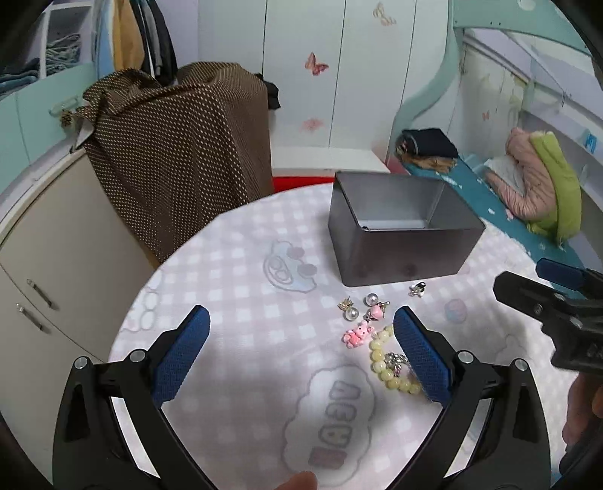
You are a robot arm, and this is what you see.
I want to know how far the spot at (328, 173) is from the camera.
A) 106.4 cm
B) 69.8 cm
A) 106.4 cm
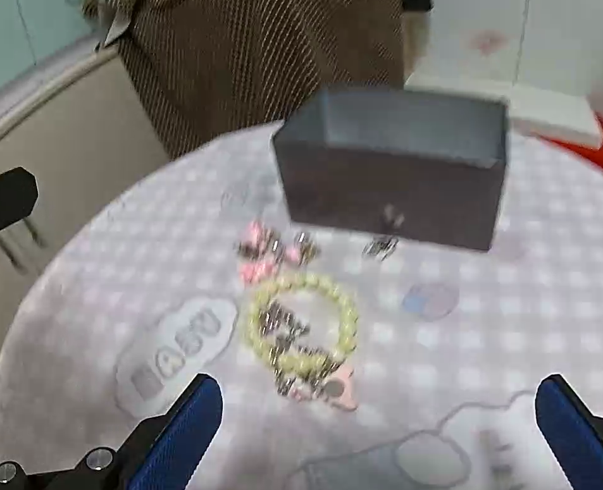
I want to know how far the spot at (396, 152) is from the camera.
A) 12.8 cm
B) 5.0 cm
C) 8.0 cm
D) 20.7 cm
D) 20.7 cm
